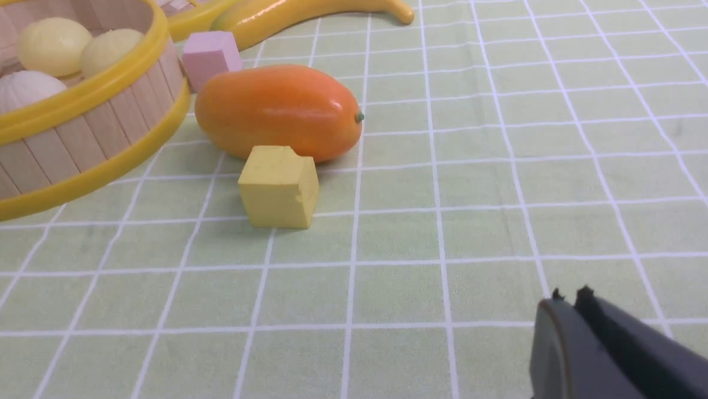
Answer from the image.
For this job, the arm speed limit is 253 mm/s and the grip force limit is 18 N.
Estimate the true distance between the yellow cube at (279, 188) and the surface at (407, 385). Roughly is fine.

Approximately 12 centimetres

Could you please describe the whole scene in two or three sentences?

A pale green surface with a grid of white lines holds a yellow block, a pinkish block, an orange oval item that looks like a fruit or vegetable, and a curved yellow item. At the upper left is part of a round container with a yellow rim, with several pale rounded objects inside. Dark gripper fingers reach in from the lower right corner.

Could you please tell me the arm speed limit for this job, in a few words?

253 mm/s

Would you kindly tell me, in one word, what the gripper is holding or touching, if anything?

Nothing

